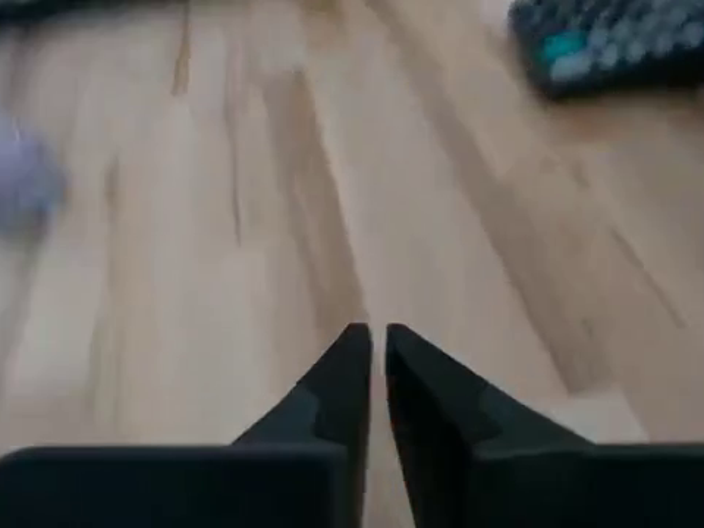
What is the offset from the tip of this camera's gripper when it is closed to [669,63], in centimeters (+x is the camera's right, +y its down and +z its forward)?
(16.5, -12.7, 15.2)

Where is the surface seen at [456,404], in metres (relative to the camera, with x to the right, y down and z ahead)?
(0.015, 0.020, 0.068)

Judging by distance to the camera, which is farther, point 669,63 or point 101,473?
point 669,63

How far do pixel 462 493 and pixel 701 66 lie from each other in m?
0.300

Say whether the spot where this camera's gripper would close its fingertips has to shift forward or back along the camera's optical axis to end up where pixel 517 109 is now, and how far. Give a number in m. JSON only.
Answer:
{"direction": "forward", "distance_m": 0.156}

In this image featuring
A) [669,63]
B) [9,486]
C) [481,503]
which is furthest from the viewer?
[669,63]

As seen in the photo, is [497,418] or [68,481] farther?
[497,418]

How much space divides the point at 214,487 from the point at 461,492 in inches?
1.64

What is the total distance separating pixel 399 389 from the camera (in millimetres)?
93

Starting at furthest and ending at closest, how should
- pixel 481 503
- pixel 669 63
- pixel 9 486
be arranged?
pixel 669 63 > pixel 481 503 > pixel 9 486

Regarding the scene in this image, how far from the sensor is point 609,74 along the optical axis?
264 mm

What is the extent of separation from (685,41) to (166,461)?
1.076ft

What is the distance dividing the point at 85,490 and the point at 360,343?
0.208ft

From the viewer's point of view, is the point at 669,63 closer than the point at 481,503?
No

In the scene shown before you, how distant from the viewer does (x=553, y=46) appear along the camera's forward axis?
0.287 metres

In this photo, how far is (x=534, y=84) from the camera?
0.282m

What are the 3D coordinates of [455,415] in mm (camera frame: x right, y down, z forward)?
(14, 21, 66)

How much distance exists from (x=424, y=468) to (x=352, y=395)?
2.1cm

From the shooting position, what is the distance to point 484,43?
1.060 feet

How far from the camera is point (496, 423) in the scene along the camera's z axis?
0.063m

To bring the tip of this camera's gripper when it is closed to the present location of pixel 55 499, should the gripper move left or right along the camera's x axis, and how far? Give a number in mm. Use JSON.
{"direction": "left", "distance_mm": 28}

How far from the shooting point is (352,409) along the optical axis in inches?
2.61

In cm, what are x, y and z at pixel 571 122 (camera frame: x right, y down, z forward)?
(11.5, -7.4, 25.1)

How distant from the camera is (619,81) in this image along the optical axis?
0.878 feet

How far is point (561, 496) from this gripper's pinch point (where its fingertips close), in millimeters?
69

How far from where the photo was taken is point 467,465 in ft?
0.203

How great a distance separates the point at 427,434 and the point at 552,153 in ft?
0.651
